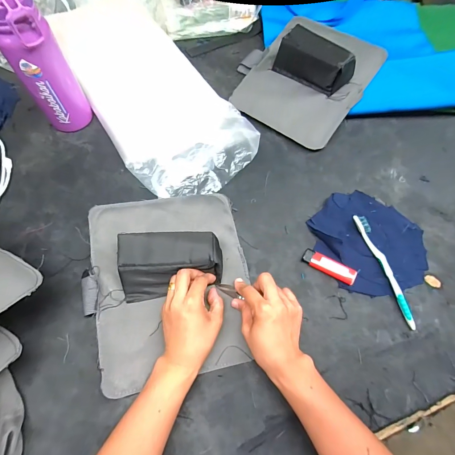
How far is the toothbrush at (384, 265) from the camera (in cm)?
42.6
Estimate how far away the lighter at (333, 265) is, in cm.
43.5
